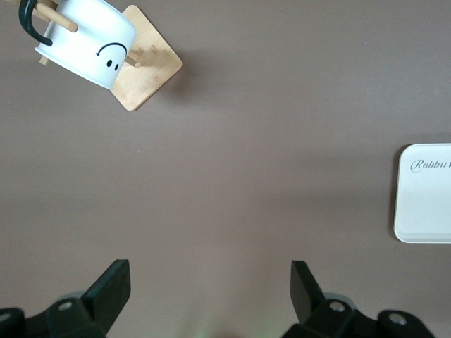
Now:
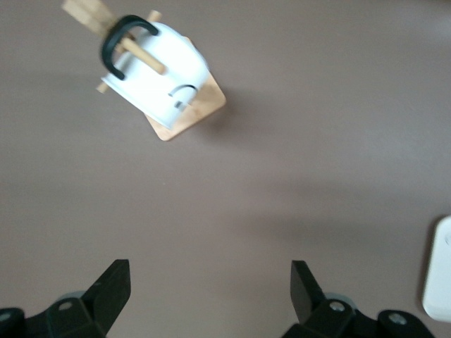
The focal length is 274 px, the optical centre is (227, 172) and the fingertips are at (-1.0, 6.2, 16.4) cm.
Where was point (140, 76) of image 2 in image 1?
[66, 40]
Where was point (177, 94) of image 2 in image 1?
[103, 52]
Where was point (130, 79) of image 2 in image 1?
[57, 44]
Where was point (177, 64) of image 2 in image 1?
[96, 22]
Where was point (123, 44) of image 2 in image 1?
[38, 8]
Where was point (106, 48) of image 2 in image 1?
[24, 16]
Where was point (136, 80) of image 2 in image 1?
[63, 45]
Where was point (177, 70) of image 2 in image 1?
[97, 29]
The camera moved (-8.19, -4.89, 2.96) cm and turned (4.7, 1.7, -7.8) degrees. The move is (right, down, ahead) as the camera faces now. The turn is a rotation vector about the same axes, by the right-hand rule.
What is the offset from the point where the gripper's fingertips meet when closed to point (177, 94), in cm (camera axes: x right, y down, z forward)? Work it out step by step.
In image 1: (103, 52)
Lens distortion: small
Corrected for the turn = (103, 52) rotated by (-4.7, -1.7, 7.8) degrees = (113, 61)
Parallax in x = 113 - 177 = -64 px
Pixels from centre = 113 - 227 = -114 px
Depth = (focal length × move right - pixels from centre × move ahead) / parallax = (274 × (-8.19) - (-114) × 2.96) / (-64) = (-2244.06 - (-337.44)) / (-64) = -1906.62 / (-64) = 29.8 cm
Right of the camera = (x - centre x) × depth / focal length = (177 - 227) × 29.8 / 274 = -5.4 cm
Down from the camera = (y - centre y) × depth / focal length = (94 - 172) × 29.8 / 274 = -8.5 cm
From the fingertips = (right, down, depth) - fingertips = (-5.4, -8.5, 29.8) - (-1.0, 6.2, 16.4) = (-4.4, -14.7, 13.4) cm
Between the fingers? no
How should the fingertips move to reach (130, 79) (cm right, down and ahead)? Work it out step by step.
In image 1: (57, 44)
Lens distortion: small
Corrected for the turn = (57, 44) rotated by (-4.7, -1.7, 7.8) degrees = (69, 47)
Parallax in x = 69 - 130 = -61 px
Pixels from centre = 69 - 227 = -158 px
Depth = (focal length × move right - pixels from centre × move ahead) / parallax = (274 × (-8.19) - (-158) × 2.96) / (-61) = (-2244.06 - (-467.68)) / (-61) = -1776.38 / (-61) = 29.1 cm
Right of the camera = (x - centre x) × depth / focal length = (130 - 227) × 29.1 / 274 = -10.3 cm
Down from the camera = (y - centre y) × depth / focal length = (79 - 172) × 29.1 / 274 = -9.9 cm
From the fingertips = (right, down, depth) - fingertips = (-10.3, -9.9, 29.1) - (-1.0, 6.2, 16.4) = (-9.3, -16.1, 12.7) cm
Between the fingers? no
